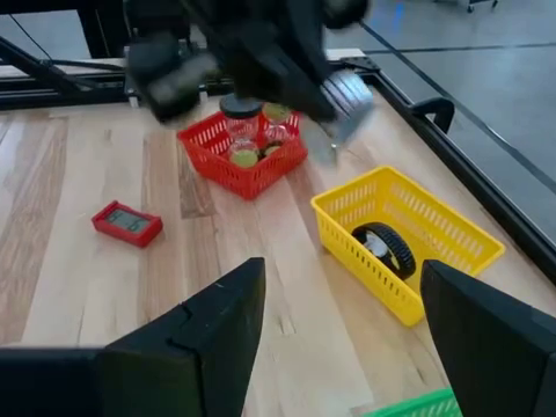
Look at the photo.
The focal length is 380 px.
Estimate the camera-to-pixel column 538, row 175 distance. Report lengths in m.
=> Approximately 1.998 m.
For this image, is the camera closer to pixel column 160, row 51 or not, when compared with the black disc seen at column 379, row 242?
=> Yes.
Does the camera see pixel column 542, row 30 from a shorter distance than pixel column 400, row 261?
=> No.
